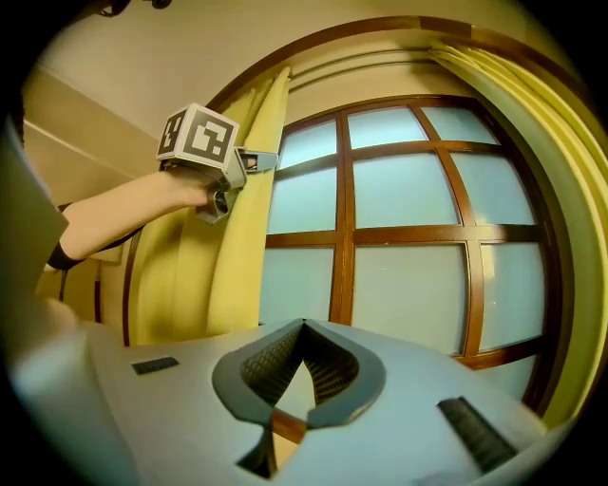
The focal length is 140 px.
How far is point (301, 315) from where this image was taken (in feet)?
1.047

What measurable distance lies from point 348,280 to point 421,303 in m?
0.154

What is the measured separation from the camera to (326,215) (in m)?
0.362

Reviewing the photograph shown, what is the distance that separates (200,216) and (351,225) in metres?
0.301

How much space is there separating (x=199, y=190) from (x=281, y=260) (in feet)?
0.880

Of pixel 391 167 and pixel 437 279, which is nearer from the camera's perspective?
pixel 437 279

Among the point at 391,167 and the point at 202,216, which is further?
the point at 391,167

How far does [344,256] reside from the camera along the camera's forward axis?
30.8cm

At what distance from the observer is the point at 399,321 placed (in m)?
0.226

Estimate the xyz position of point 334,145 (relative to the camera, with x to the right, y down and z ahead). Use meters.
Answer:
(0.094, -0.325, 0.415)

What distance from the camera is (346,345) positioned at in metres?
0.068

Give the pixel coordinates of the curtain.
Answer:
[238, 248]

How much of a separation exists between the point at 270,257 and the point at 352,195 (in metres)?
0.287

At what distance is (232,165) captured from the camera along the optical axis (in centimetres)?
16.1

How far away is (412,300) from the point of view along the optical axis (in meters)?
0.226

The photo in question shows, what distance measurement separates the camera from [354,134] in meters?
0.392

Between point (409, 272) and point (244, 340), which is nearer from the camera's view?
point (244, 340)

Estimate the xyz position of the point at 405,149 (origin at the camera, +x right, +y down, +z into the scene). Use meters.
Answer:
(0.270, -0.257, 0.303)
